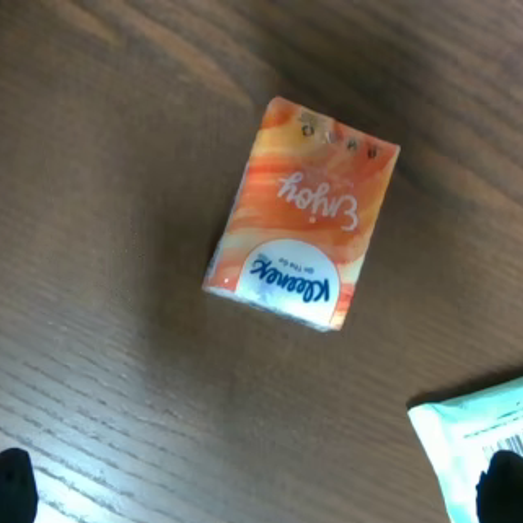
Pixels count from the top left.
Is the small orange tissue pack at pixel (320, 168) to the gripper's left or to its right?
Right.

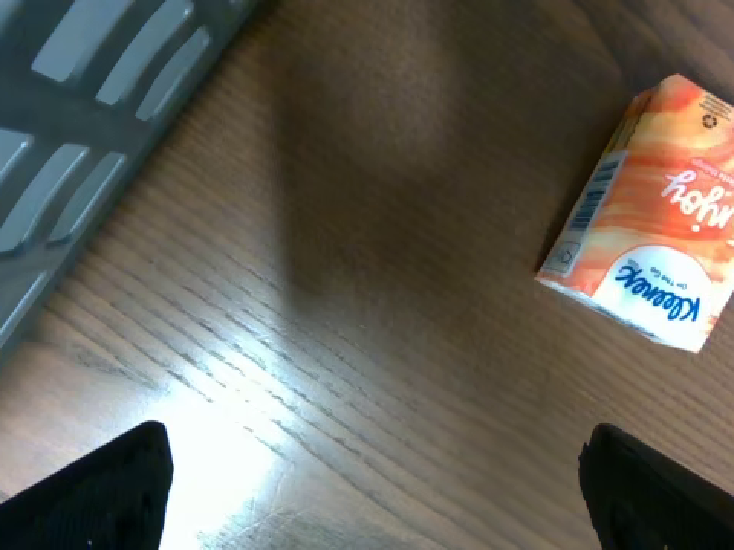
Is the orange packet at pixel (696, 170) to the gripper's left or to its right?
Right.

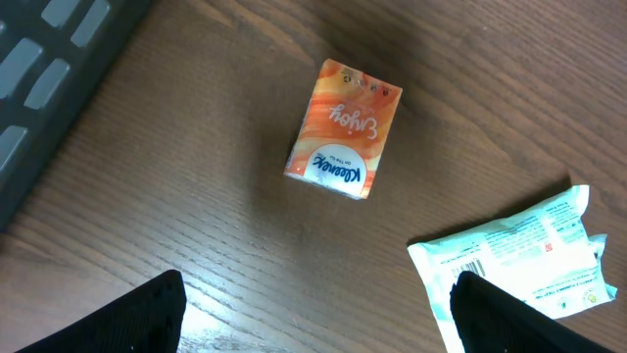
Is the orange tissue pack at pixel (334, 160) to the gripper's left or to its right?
Right.

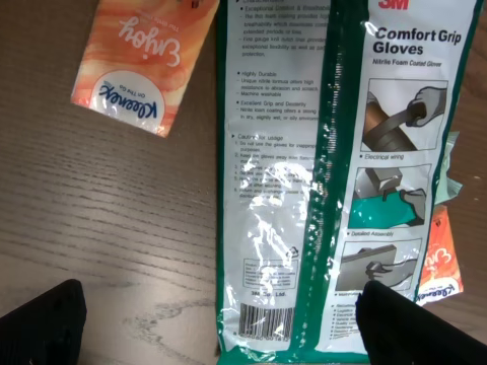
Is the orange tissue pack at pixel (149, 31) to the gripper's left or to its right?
Left.

